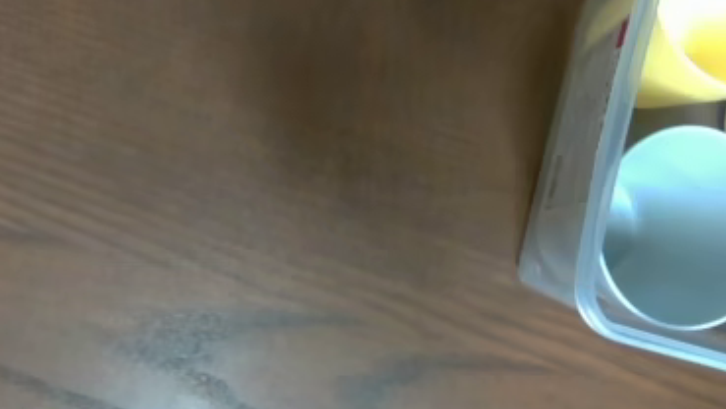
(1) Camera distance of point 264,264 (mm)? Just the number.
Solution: 307
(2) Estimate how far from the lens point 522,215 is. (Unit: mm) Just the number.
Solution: 324
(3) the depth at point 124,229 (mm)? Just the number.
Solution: 301
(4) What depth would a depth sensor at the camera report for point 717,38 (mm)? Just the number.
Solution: 287
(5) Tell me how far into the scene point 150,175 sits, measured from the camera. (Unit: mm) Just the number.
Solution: 303
